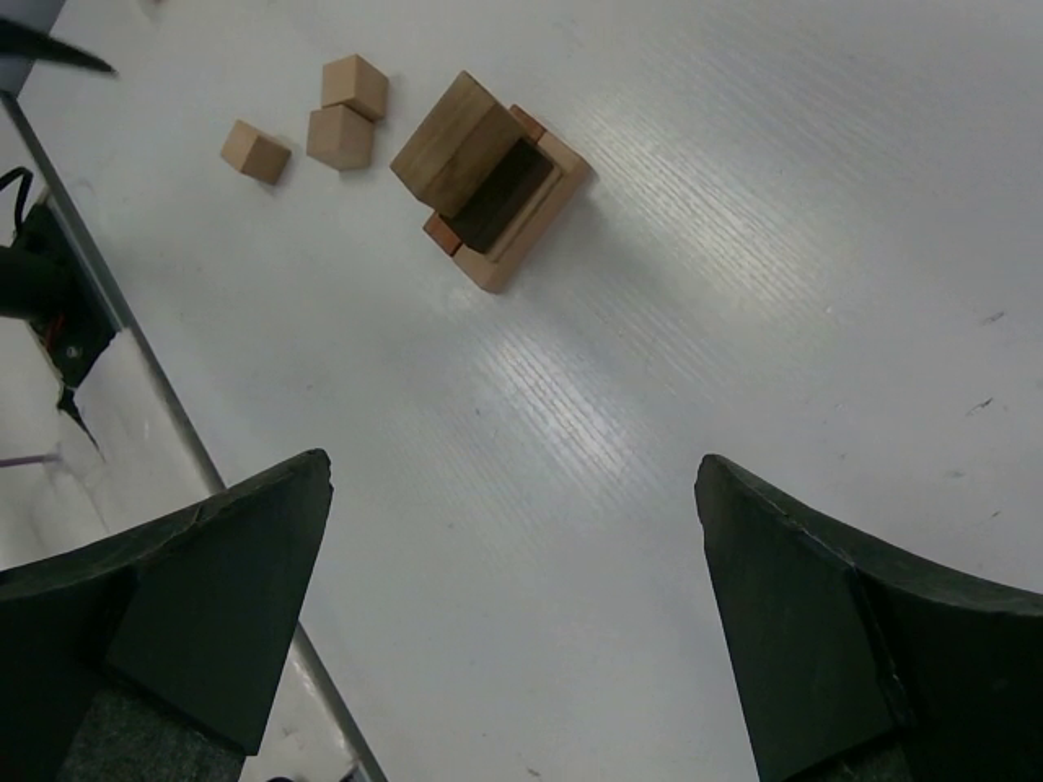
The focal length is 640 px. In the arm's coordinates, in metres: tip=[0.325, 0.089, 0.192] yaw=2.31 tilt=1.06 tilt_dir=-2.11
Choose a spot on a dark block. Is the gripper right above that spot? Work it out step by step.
Dark block: pixel (523, 170)
Going straight down, the gripper lands at: (701, 462)
Gap right in the picture ≈ -0.074 m
Gap up in the picture ≈ 0.145 m
Picture right, in the arm's axes = (cos(yaw), sin(yaw)) = (cos(2.31), sin(2.31)) = (-0.674, 0.739)
Picture up, in the arm's axes = (-sin(yaw), cos(yaw)) = (-0.739, -0.674)
Move = gap right × picture right + gap up × picture up = -0.074 × (-0.674, 0.739) + 0.145 × (-0.739, -0.674) = (-0.057, -0.152) m
New position = tip + move = (0.325, 0.089) + (-0.057, -0.152) = (0.268, -0.063) m
Distance to move = √((-0.057)² + (-0.152)²) = 0.162 m
Lined up (within 0.02 m)? 0.162 ≥ 0.02, so no
